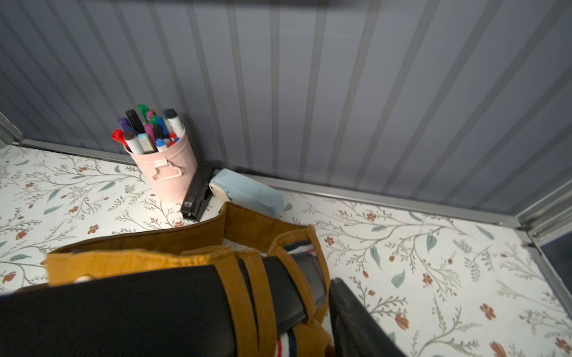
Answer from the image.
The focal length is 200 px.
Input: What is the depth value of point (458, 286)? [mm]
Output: 287 mm
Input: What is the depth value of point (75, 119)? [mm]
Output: 460 mm
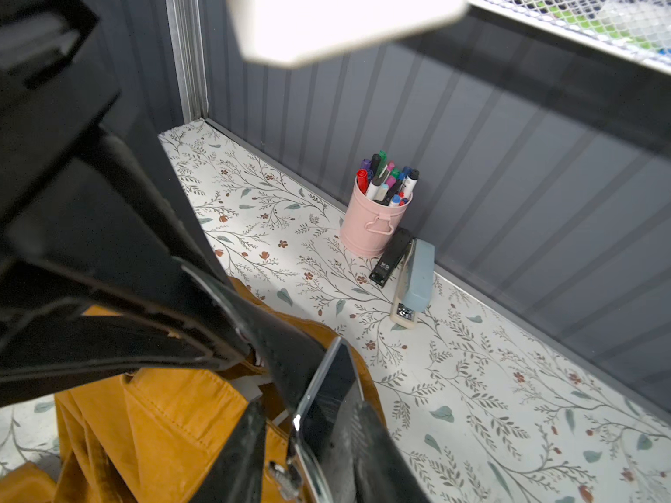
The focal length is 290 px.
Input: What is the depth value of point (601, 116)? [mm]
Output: 359 mm
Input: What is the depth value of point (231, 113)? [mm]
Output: 689 mm
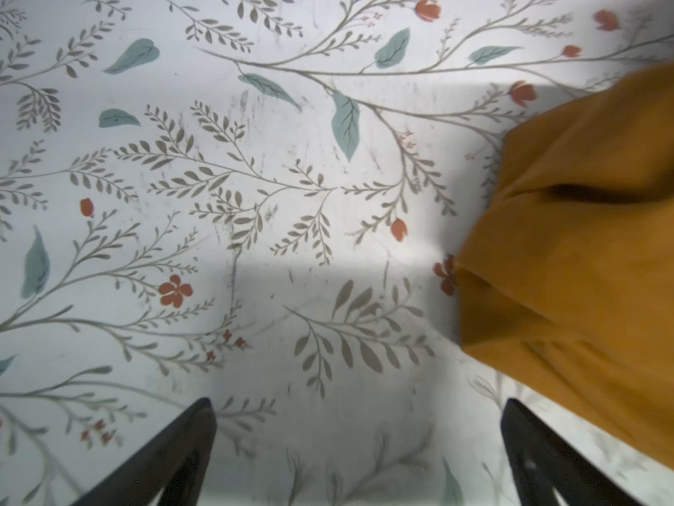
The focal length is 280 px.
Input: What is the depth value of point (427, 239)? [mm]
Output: 132 mm
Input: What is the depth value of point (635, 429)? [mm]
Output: 90 mm
